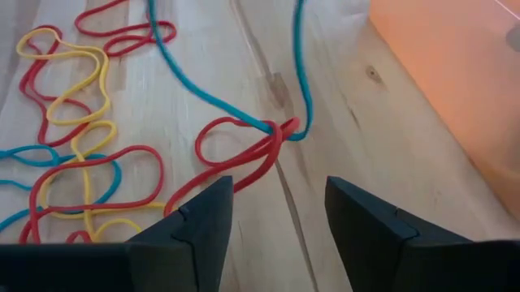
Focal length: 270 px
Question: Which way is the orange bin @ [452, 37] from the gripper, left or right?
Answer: The orange bin @ [452, 37]? right.

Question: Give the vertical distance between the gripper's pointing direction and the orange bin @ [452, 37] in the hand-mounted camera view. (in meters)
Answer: 0.060 metres up.

